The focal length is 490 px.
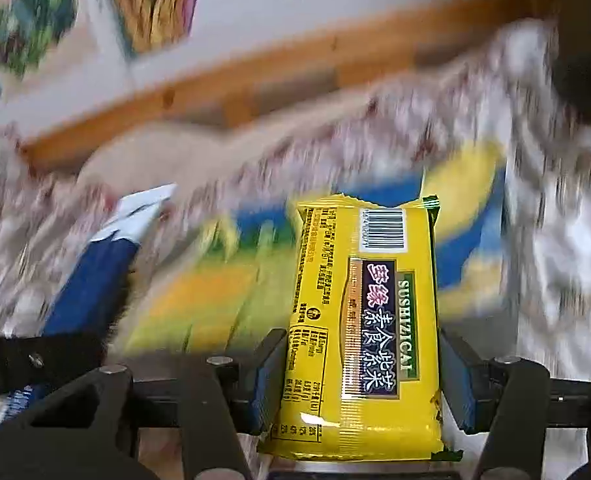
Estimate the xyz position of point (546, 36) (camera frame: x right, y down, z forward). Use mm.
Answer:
(278, -232, 464)

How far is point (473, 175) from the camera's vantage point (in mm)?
420

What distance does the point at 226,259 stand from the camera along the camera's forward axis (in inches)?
20.56

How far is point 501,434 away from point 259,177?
600mm

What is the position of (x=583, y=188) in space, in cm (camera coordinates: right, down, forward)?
(23.4, -4.2, 34.9)

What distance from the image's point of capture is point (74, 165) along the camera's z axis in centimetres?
81.7

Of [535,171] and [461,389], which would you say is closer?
[461,389]

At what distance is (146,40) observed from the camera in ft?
2.546

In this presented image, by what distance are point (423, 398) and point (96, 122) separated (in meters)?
0.814

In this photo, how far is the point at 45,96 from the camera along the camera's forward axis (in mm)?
837

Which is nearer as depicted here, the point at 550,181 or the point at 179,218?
the point at 550,181

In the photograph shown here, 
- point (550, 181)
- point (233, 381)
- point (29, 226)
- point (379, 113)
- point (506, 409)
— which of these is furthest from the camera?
point (29, 226)

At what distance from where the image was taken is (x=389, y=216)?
0.146 m

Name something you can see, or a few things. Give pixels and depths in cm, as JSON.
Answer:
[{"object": "yellow snack packet", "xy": [365, 328], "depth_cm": 12.5}]

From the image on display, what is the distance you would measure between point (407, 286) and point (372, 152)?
1.571ft

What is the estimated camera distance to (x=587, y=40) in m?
0.304

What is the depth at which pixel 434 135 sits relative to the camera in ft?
1.770
